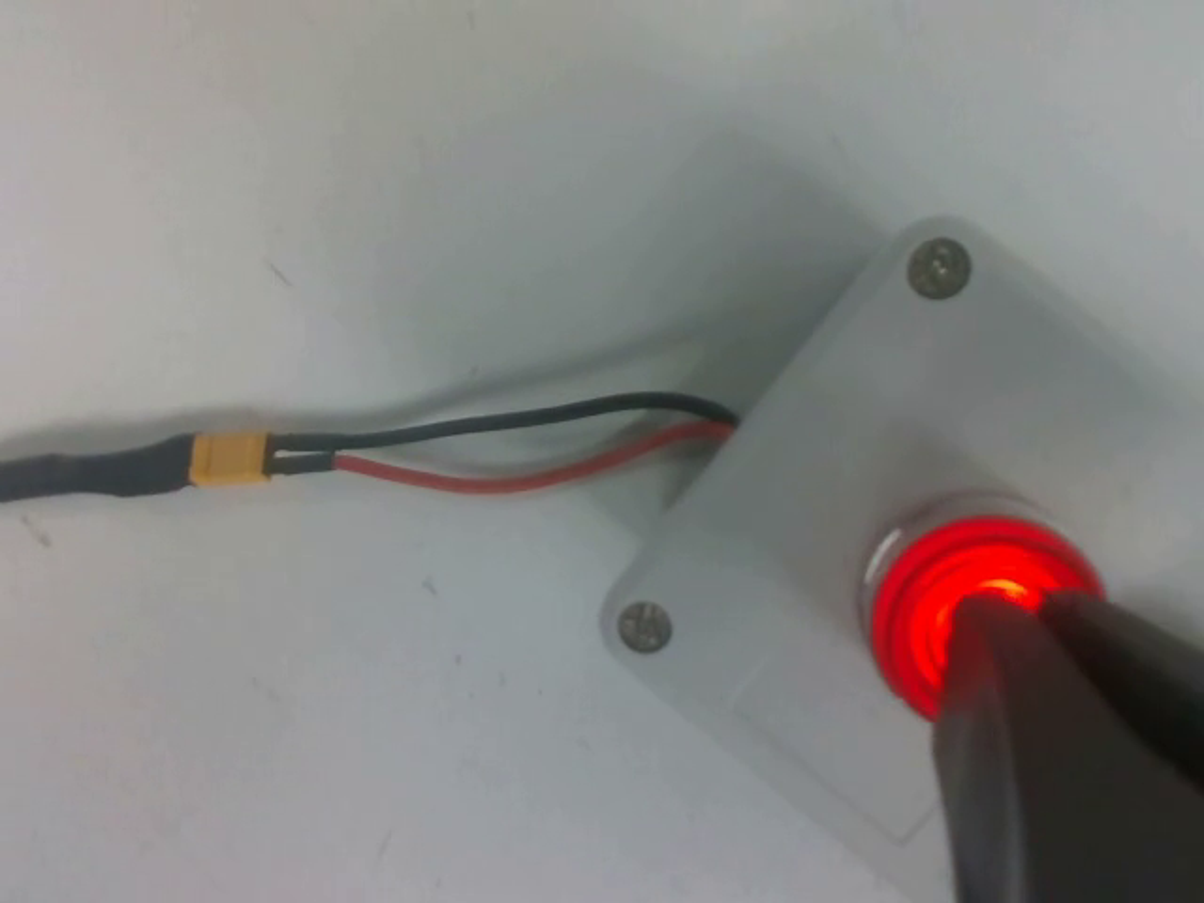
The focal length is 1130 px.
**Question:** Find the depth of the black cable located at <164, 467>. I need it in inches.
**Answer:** 9.3 inches

